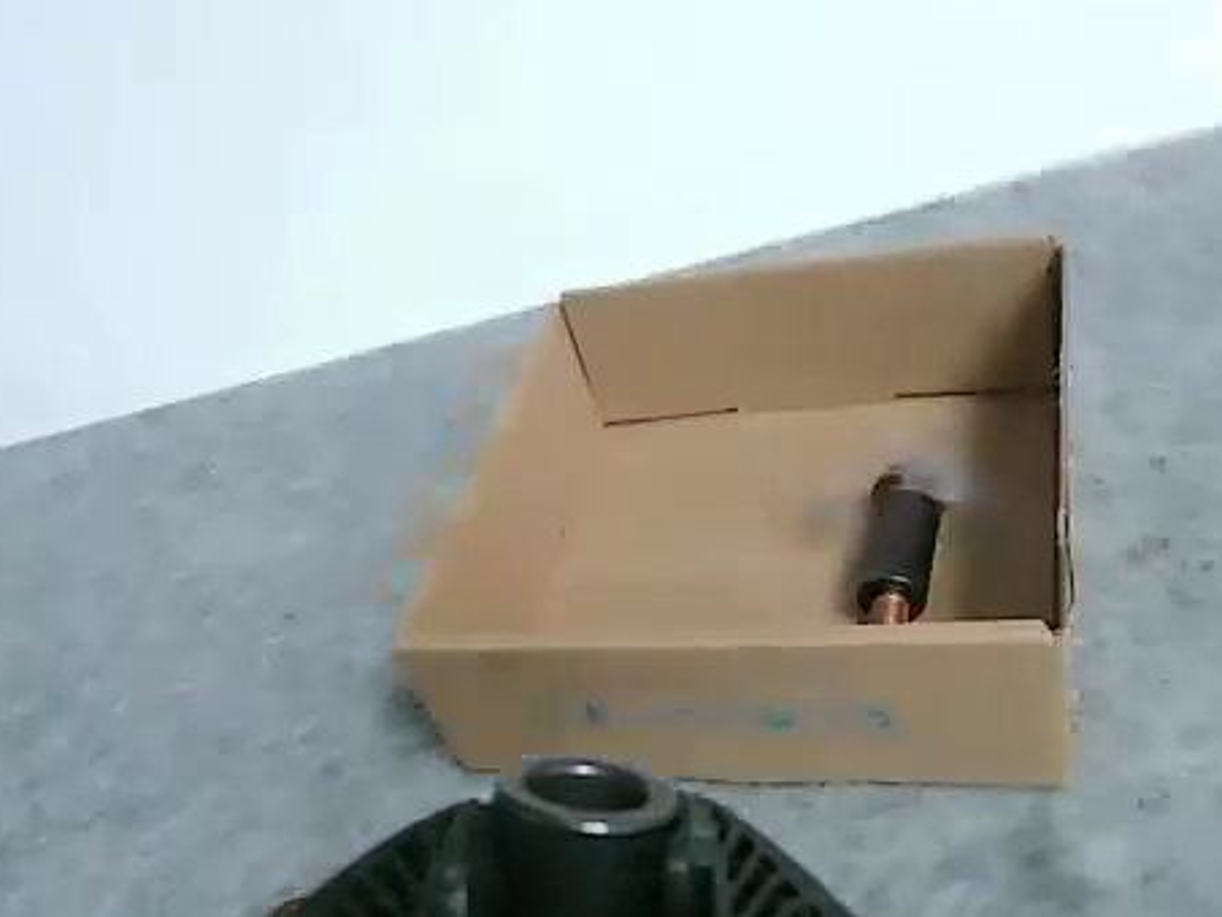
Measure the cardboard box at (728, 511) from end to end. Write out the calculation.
True span ≈ 16.5 cm
Edges: (458, 511), (1066, 511)
Span in the image = 1066 - 458 = 608 px
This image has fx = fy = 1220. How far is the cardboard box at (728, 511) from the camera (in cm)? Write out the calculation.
Distance = focal length * true span / span in the image = 1220 * 16.5 / 608 = 33.1 cm
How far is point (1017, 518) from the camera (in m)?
0.335
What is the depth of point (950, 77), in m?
0.442
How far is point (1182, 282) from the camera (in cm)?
39.5
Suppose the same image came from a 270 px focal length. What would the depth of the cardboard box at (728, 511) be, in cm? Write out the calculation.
Distance = focal length * true span / span in the image = 270 * 16.5 / 608 = 7.3 cm
